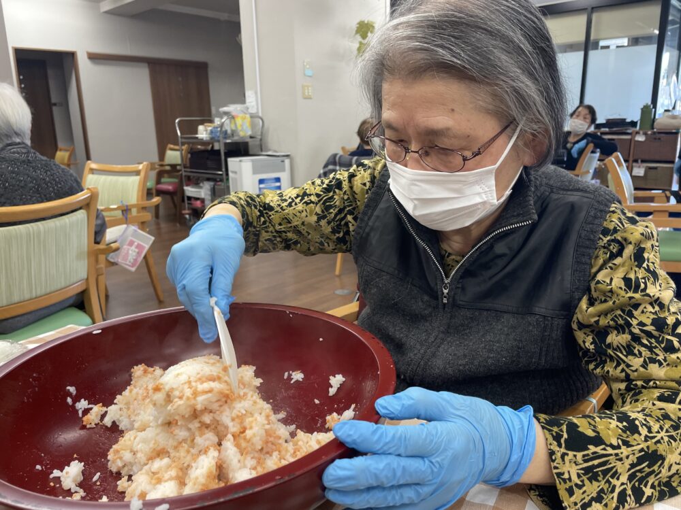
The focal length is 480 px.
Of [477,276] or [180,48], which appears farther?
[180,48]

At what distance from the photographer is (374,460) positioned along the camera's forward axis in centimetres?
53

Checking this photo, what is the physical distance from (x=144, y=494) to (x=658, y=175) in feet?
24.0

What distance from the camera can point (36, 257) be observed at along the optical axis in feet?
5.07

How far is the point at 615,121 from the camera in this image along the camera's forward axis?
22.5ft

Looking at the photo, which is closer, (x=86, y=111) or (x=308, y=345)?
(x=308, y=345)

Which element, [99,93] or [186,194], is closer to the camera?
[186,194]

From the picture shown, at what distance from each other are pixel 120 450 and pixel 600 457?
25.3 inches

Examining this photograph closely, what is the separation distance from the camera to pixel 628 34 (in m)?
7.34

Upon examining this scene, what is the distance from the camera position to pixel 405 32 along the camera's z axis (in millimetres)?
791

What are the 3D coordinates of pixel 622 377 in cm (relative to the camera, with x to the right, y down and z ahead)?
(43, 19, 74)

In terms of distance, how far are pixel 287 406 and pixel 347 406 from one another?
138mm

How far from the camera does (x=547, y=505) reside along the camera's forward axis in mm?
623

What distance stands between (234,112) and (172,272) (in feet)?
15.0

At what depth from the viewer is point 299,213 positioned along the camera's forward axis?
1.20 metres

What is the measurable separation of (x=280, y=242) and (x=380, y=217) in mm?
298

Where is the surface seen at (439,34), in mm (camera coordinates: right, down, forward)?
(155, -346, 751)

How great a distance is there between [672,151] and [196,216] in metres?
6.15

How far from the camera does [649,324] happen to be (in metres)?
0.72

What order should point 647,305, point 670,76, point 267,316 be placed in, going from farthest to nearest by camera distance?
point 670,76 > point 267,316 > point 647,305

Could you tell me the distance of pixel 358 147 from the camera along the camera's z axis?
4.55m

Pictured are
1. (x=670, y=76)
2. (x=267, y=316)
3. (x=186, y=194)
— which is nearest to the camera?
(x=267, y=316)

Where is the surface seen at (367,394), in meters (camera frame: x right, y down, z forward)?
(0.04, 0.20, 0.68)
